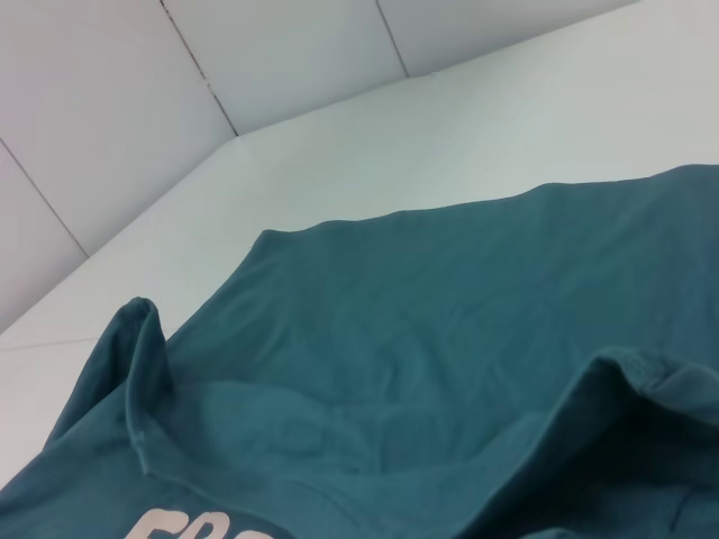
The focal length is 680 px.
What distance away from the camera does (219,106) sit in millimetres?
1290

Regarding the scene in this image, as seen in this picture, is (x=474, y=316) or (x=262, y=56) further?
(x=262, y=56)

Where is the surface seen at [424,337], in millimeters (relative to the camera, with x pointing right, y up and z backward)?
(38, -42, -444)

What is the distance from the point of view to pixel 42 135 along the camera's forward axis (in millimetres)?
1022

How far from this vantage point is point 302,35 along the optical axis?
3.660ft

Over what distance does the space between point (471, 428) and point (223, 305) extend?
34.3 cm

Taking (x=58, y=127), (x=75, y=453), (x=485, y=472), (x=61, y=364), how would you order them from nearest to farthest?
(x=485, y=472) < (x=75, y=453) < (x=61, y=364) < (x=58, y=127)

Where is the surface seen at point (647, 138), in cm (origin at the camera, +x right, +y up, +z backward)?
(22.3, 10.6, -54.4)

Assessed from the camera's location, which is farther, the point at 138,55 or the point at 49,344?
the point at 138,55

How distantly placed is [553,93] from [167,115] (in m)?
0.729

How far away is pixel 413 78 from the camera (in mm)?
1058

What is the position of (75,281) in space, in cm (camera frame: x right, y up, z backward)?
(-40.0, -1.2, -94.8)

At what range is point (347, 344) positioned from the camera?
1.577ft

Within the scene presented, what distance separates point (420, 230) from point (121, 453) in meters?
0.292

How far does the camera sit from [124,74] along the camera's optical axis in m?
1.141

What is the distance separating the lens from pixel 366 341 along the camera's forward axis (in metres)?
0.473

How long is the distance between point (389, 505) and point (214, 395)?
0.210 m

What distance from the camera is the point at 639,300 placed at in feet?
1.248

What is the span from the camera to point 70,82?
106.4 cm

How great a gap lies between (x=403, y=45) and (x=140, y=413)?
0.734 m

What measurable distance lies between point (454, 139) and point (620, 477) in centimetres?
51.0

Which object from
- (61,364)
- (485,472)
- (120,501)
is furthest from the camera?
(61,364)

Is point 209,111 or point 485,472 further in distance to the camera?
point 209,111
